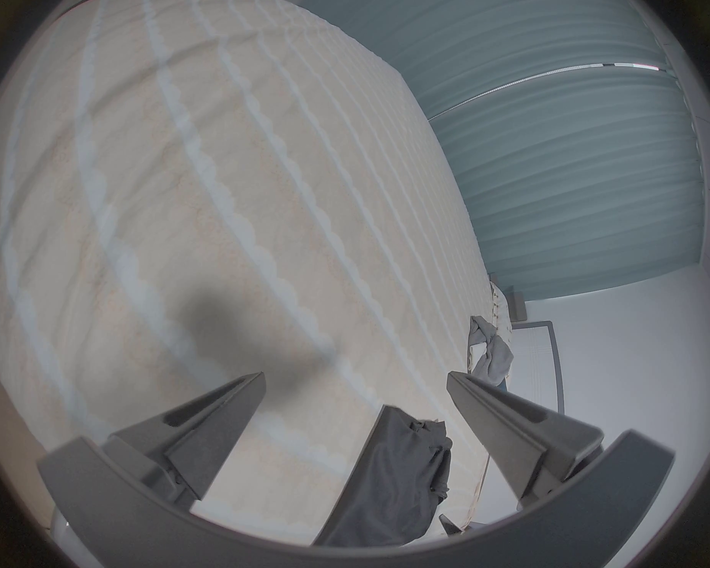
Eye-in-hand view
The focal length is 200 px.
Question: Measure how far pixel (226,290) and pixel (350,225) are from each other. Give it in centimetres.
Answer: 14.7 centimetres

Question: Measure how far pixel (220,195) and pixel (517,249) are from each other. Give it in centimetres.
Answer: 181.3 centimetres

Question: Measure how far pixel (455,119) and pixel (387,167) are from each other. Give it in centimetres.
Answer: 122.6 centimetres

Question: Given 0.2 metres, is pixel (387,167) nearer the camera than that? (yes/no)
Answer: No

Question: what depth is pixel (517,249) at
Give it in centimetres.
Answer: 128.3 centimetres

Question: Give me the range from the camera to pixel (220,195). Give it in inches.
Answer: 4.6 inches

